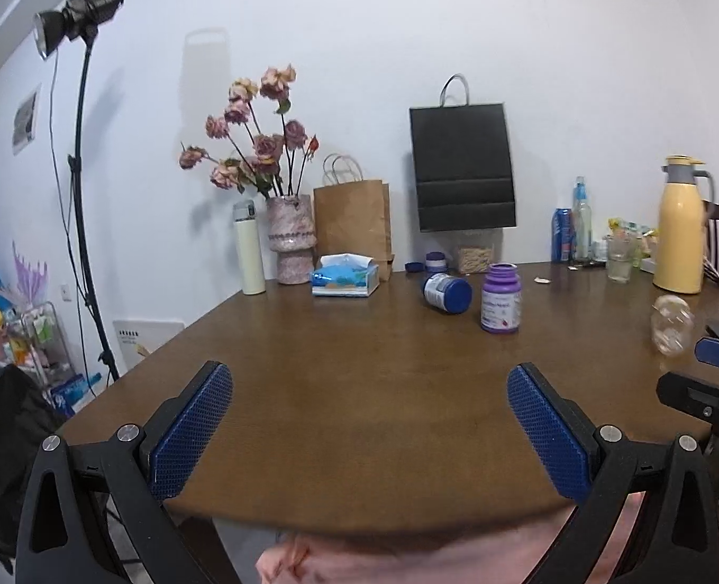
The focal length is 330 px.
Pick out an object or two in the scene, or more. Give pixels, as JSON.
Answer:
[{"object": "pink cloth", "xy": [424, 572]}]

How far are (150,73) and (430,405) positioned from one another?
1.315 meters

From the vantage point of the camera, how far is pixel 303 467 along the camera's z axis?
0.242 metres

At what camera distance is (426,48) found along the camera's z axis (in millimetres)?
733

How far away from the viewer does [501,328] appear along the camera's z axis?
0.449 m

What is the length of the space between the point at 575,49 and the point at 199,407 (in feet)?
4.109

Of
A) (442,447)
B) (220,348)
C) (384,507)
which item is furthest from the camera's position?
(220,348)

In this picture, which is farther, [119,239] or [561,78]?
[119,239]

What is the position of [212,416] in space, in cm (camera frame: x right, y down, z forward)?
(-4.7, 4.1, 9.3)

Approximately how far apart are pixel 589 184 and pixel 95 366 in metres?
2.143

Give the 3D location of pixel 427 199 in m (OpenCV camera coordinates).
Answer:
(0.165, -0.222, 0.755)

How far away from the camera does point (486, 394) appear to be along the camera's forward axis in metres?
0.317

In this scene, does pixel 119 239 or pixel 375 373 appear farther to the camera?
pixel 119 239

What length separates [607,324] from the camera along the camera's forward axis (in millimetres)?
411

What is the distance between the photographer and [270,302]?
715 mm

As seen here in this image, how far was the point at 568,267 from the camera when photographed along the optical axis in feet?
2.548

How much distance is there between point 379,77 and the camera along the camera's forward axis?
2.537 ft

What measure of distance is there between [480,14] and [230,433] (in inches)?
46.12
